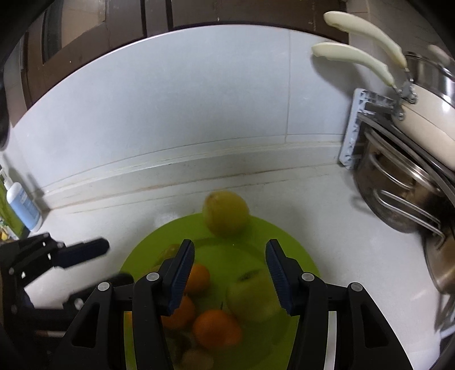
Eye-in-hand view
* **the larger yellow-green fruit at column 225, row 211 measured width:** 2.0 inches
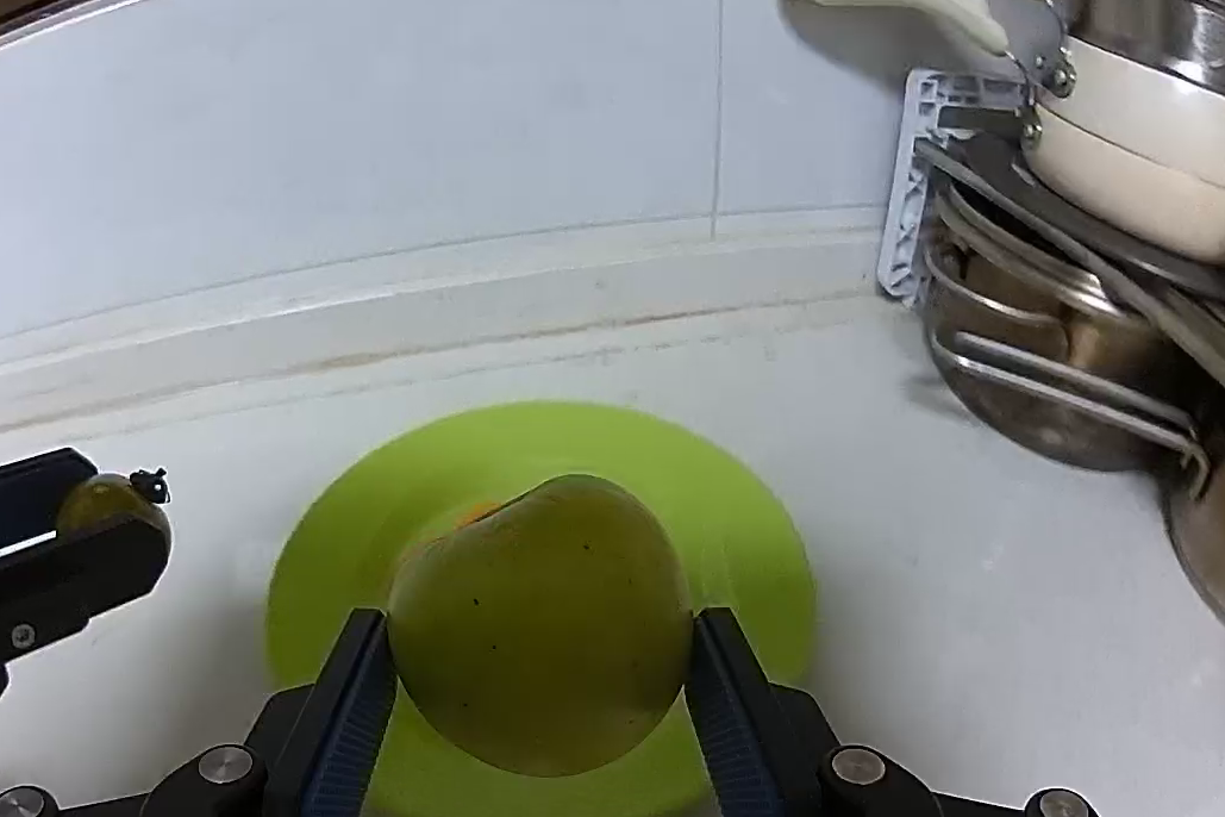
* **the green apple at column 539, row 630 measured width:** 1.8 inches
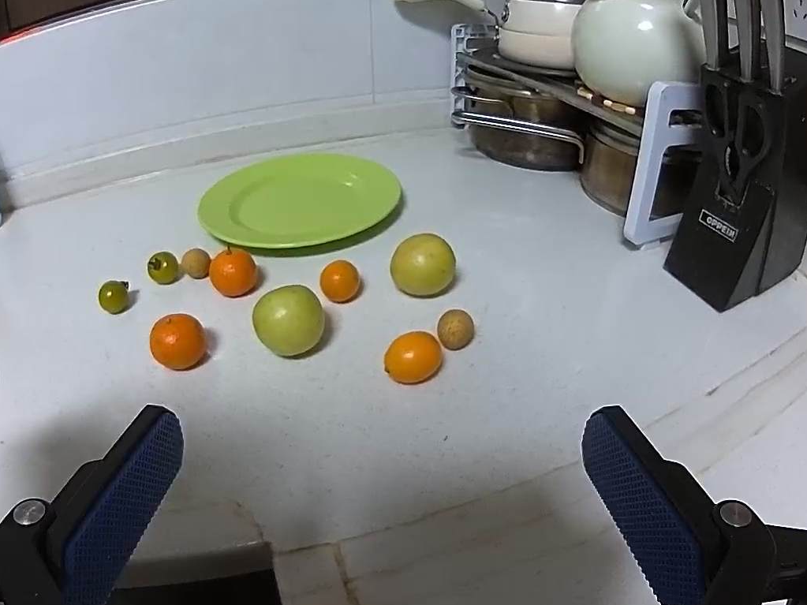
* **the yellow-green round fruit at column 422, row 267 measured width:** 2.0 inches
